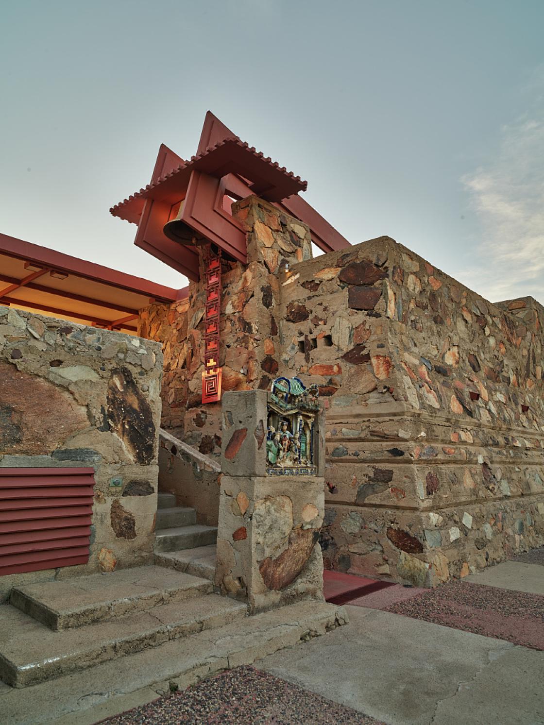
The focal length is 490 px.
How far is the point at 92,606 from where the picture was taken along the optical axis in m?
2.90

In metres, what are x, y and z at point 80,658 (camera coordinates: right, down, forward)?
(-0.96, 1.48, 2.45)

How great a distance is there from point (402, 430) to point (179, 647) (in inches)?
125

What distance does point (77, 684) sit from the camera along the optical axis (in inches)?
90.3

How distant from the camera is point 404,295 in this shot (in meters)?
5.95

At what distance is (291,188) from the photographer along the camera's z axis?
7.18 metres

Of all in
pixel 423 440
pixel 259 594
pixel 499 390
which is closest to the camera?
pixel 259 594

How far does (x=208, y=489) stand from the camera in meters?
4.95

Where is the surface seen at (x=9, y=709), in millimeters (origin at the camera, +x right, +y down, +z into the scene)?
(-1113, 1470, 2078)

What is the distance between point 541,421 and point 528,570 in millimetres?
4255

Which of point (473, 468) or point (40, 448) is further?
point (473, 468)

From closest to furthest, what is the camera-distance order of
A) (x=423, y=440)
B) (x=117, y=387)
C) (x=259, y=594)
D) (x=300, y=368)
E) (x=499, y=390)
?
(x=259, y=594)
(x=117, y=387)
(x=423, y=440)
(x=300, y=368)
(x=499, y=390)

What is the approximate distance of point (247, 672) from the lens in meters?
2.62

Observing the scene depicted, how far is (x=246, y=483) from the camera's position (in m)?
3.49

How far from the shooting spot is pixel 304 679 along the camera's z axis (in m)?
2.57

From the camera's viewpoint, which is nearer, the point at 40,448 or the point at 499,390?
the point at 40,448

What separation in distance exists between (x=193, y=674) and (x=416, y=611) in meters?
2.08

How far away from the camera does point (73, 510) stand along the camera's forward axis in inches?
143

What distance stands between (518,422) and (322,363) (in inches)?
156

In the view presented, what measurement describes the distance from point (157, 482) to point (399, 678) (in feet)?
9.02

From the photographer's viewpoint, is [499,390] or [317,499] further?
[499,390]

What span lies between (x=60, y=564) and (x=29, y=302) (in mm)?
7307

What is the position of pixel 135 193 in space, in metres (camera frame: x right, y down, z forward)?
(-2.11, -2.60, 7.57)
